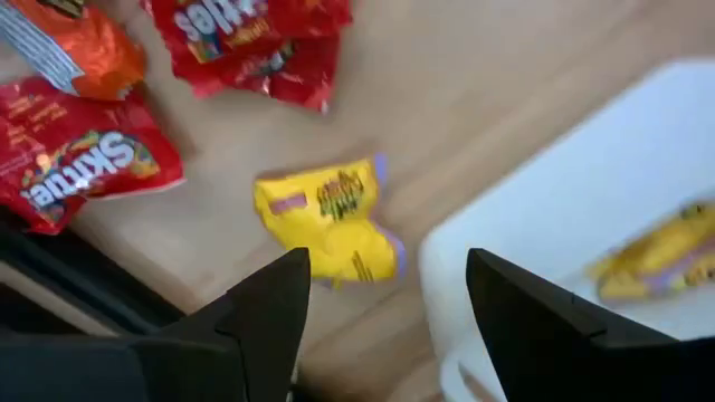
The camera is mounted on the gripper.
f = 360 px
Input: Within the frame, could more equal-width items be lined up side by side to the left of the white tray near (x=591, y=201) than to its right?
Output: yes
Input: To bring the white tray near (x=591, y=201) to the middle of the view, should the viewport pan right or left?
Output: right
